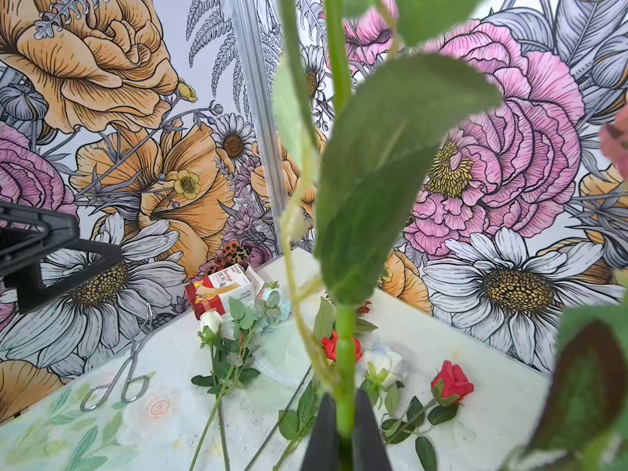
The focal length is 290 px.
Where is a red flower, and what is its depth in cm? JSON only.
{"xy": [454, 388], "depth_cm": 45.1}
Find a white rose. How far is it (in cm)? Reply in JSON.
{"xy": [380, 354], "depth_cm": 48.6}
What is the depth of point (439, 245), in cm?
55.6
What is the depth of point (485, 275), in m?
0.519
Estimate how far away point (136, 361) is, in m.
0.562
